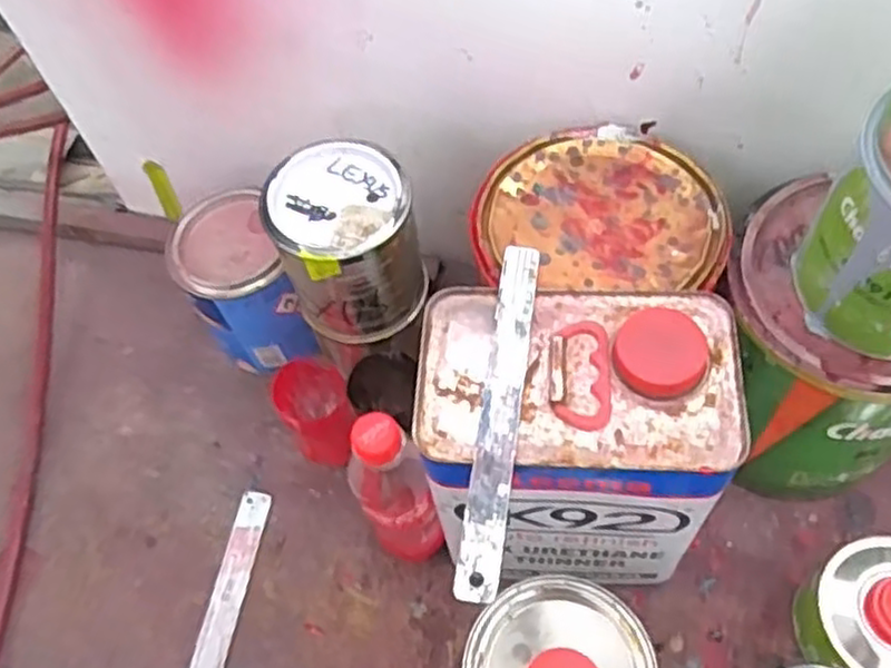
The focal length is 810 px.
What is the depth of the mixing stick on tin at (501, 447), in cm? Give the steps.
Opposite edges: (523, 246), (472, 603)
True size ≈ 18.5 cm
Size in the image = sqrt((523 - 472)^2 + (603 - 246)^2) = 361 px
Distance = focal length * true size / size in the image = 810 * 18.5 / 361 = 41.5 cm
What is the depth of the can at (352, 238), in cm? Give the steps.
Opposite edges: (344, 139), (344, 336)
True size ≈ 14.2 cm
Size in the image = 336 - 139 = 197 px
Distance = focal length * true size / size in the image = 810 * 14.2 / 197 = 58.4 cm
